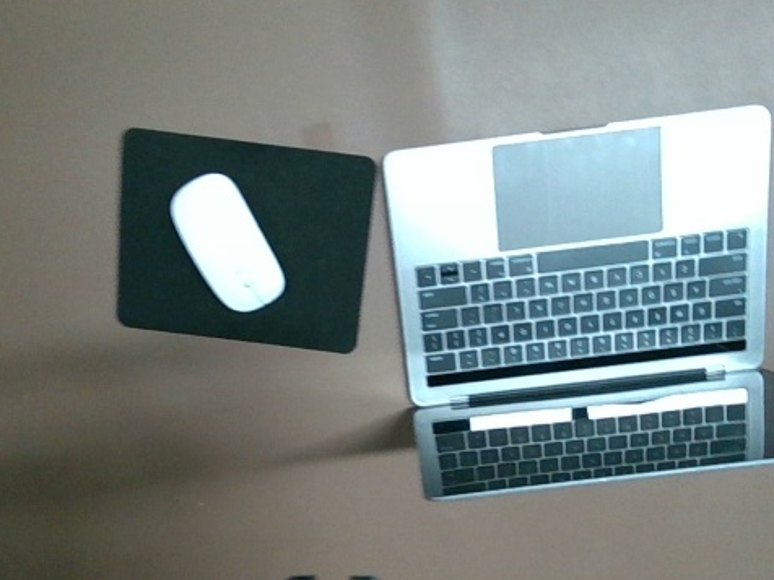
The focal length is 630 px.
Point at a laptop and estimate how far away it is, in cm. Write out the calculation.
Location: (581, 270)
Edge pixels: (403, 325), (763, 282)
Span in the image = √((763 − 403)² + (325 − 282)²) = 363 px
Actual span ≈ 30.1 cm
Distance from the camera = focal length × actual span / span in the image = 630 × 30.1 / 363 = 52.2 cm
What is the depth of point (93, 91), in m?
0.49
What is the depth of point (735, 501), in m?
0.57
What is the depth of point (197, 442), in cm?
56.2
